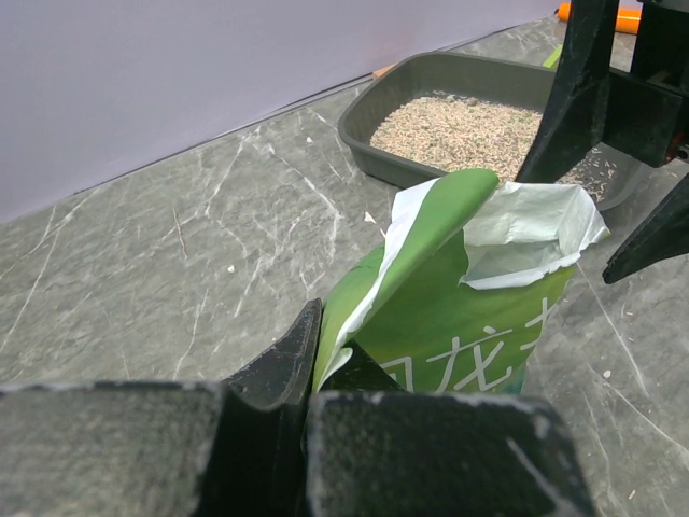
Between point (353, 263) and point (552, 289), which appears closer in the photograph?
point (552, 289)

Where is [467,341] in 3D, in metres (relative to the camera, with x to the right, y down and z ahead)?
(0.055, 0.036, 0.186)

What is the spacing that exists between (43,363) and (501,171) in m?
0.575

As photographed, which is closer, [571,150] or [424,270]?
[424,270]

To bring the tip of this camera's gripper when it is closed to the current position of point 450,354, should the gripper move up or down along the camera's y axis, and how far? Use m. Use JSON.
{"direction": "down", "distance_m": 0.024}

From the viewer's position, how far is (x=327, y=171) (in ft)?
1.937

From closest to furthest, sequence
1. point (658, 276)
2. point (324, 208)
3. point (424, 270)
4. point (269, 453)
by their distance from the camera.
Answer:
point (269, 453)
point (424, 270)
point (658, 276)
point (324, 208)

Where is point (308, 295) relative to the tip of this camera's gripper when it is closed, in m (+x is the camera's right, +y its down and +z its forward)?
(-0.032, 0.020, 0.313)

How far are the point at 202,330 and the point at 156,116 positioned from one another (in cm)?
38.5

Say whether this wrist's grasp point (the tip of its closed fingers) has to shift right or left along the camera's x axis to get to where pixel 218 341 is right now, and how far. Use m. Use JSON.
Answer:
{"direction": "left", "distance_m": 0.125}

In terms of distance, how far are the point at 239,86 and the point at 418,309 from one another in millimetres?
628

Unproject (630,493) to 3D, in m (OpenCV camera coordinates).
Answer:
(0.213, 0.172, 0.309)

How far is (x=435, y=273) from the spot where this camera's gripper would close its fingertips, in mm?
44

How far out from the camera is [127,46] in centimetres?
57.2

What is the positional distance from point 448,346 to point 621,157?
18.97 inches

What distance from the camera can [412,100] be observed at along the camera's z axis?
0.657 meters

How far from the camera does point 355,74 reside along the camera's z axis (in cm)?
76.0

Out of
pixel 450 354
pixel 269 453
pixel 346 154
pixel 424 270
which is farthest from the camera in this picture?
pixel 346 154

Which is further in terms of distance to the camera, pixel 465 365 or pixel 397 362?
pixel 465 365

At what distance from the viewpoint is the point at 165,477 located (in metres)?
0.030

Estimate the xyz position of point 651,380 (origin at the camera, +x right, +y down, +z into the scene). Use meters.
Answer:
(0.264, 0.102, 0.356)

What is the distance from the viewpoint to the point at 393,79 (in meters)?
0.627

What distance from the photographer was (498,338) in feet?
0.632

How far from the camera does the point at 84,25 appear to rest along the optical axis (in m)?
0.535

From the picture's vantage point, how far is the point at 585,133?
24.8 cm

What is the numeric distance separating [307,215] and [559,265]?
0.384 m

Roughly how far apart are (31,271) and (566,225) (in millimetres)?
623
